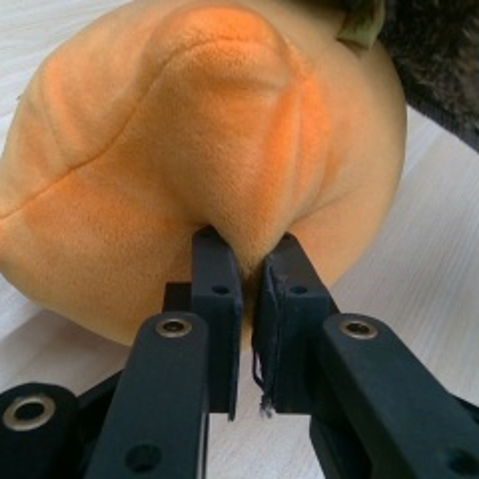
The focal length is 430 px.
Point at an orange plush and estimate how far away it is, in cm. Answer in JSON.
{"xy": [208, 116], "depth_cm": 8.3}
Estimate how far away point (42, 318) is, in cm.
16.2
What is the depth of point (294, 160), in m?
0.09
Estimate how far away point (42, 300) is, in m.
0.12
